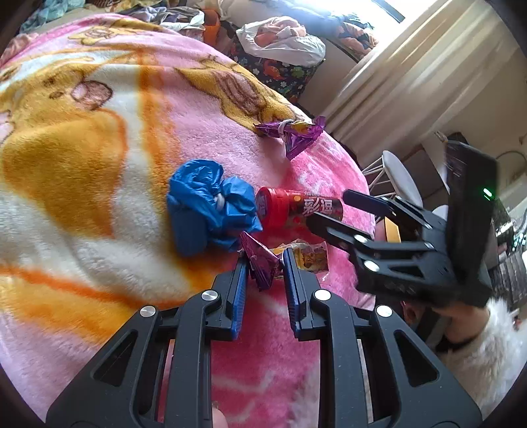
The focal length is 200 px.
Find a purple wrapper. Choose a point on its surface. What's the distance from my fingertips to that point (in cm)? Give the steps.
Where the fingertips would meet: at (263, 262), depth ≈ 13.1 cm
Purple wrapper: at (299, 134), depth ≈ 21.5 cm
Forward = object depth - fingertip depth = 21.5 - 13.1 = 8.4 cm
Right of the fingertips ≈ 4.0 cm
Down from the fingertips ≈ -11.9 cm
Straight-line distance = √(forward² + right² + down²) = √(8.4² + 4.0² + (-11.9)²) = 15.1 cm
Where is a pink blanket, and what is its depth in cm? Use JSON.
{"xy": [107, 101], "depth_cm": 13.4}
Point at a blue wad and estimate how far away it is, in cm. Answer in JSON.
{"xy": [209, 208], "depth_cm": 11.7}
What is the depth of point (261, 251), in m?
0.108
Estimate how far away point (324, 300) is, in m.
0.072
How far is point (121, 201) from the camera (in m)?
0.108
